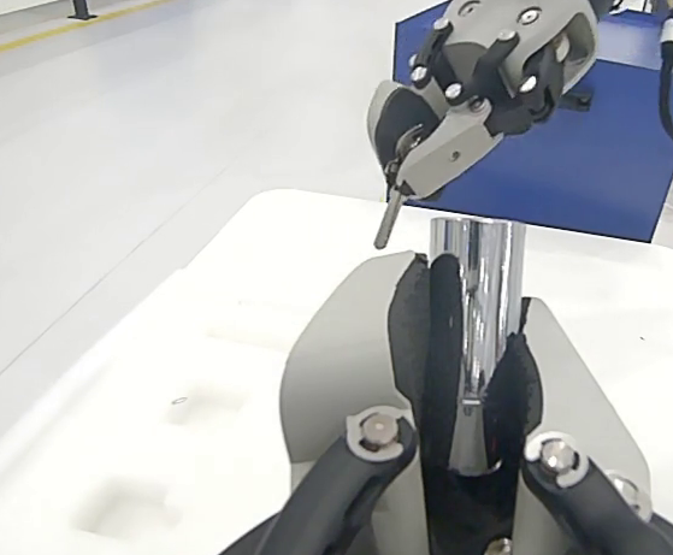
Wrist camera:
Q1. The lock @ (x=483, y=320) is how far from the point at (x=189, y=364) in meters? Roughly is fine.
A1. 0.40

Q2. From this vantage point, how far off is the lock @ (x=483, y=320) in meters? Roughly is fine.
A2. 0.11

Q3. From the camera, how far is the point at (x=182, y=154) in meters? Roughly is fine.
A3. 2.45

Q4. what is distance of the point at (x=560, y=129) to the camera
[meters] Roughly is fine.
A4. 0.74

Q5. Which is further into the scene, the point at (x=318, y=390) or the point at (x=12, y=95)?
A5. point at (x=12, y=95)

Q6. Quick one: depth of the point at (x=189, y=364) in meters? Roughly is fine.
A6. 0.48

